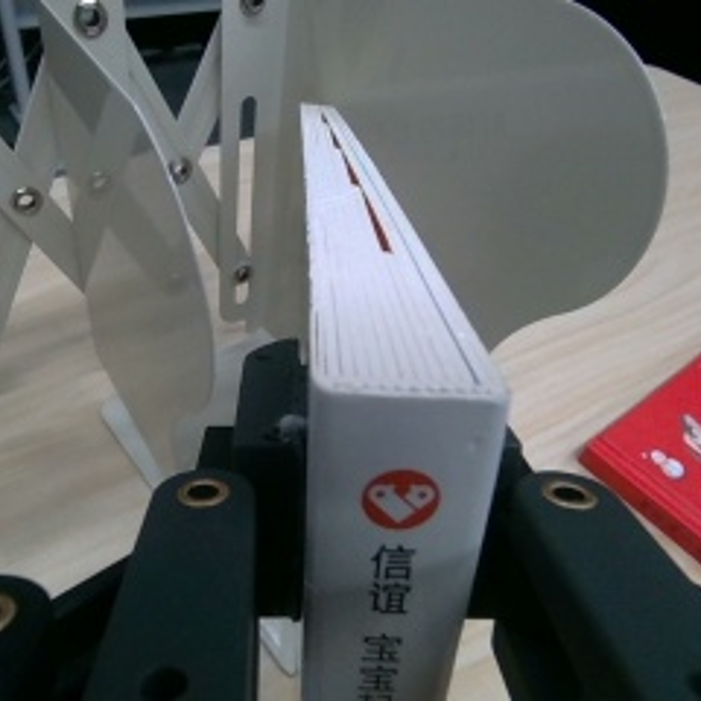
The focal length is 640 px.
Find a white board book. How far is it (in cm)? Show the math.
Location: (407, 381)
Opposite edges: (312, 403), (508, 402)
Apparent size = √((508 − 312)² + (403 − 402)²) = 196 px
Physical size ≈ 1.8 cm
Distance from the camera = focal length × physical size / apparent size = 640 × 1.8 / 196 = 5.9 cm
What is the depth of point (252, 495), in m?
0.072
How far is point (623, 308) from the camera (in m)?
0.341
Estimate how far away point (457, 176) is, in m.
0.177
